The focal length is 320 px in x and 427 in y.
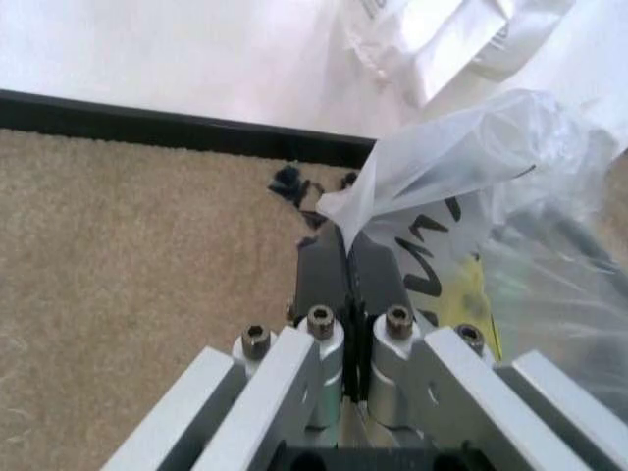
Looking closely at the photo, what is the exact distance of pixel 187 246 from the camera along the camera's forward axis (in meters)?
0.423

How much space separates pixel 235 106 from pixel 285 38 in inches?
4.13

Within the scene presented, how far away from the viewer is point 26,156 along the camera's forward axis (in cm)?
41.5

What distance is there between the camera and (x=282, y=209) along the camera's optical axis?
0.485m

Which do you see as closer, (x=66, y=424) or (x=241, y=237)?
(x=66, y=424)

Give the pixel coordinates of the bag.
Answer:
(392, 186)

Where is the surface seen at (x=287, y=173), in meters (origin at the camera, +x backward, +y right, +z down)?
(-0.509, -0.041, -0.076)

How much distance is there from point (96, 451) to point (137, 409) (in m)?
0.043

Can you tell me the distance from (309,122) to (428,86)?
8.07 inches

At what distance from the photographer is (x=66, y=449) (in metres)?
0.301

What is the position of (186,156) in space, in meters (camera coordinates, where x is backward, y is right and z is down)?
(-0.475, -0.189, -0.090)

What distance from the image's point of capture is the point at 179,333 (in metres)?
0.377

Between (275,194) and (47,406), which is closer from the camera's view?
(47,406)

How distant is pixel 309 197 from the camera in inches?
19.96

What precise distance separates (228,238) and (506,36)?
0.412 meters

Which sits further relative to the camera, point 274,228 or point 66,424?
point 274,228

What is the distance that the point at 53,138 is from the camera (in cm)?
43.5

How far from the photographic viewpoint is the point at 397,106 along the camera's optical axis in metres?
0.483
